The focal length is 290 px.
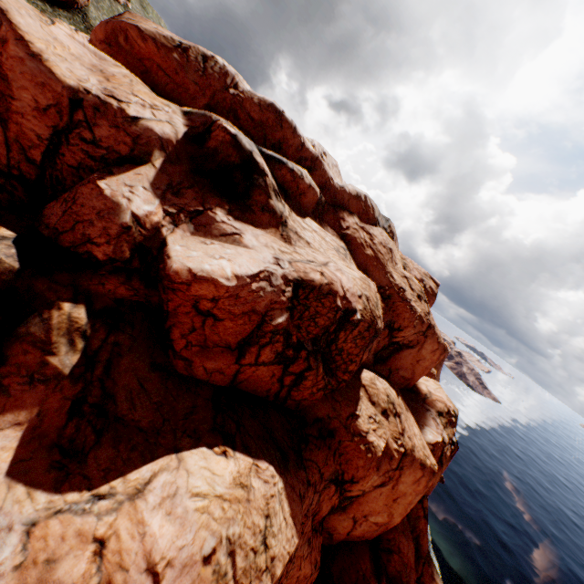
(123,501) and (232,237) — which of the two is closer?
(123,501)

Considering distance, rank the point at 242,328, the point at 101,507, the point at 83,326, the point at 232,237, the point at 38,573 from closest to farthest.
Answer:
the point at 38,573
the point at 101,507
the point at 83,326
the point at 242,328
the point at 232,237

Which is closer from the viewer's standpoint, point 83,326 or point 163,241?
point 83,326

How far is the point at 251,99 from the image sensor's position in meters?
25.6

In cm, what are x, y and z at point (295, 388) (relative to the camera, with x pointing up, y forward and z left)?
(-611, 1853, -20)

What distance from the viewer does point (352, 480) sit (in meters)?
20.4

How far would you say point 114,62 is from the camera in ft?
63.6

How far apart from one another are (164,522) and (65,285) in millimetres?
10616

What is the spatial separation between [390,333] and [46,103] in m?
31.8

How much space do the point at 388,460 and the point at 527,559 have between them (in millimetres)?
51075

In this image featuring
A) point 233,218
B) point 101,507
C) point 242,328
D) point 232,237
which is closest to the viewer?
point 101,507

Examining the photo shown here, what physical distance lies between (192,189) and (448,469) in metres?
68.7

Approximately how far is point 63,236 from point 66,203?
5.89 feet

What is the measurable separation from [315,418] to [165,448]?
1093 centimetres

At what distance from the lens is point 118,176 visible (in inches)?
624

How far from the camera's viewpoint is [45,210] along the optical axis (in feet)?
49.5

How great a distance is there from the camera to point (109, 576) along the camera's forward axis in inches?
331

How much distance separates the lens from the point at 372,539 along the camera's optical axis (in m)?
27.2

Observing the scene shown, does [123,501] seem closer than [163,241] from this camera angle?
Yes

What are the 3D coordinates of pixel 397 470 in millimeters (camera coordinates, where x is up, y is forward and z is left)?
(-14777, 24188, -8730)

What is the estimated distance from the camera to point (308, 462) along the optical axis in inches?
705

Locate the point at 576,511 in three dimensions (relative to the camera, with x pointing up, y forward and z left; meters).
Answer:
(-59.09, 78.62, -76.54)

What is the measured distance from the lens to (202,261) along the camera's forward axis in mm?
14836
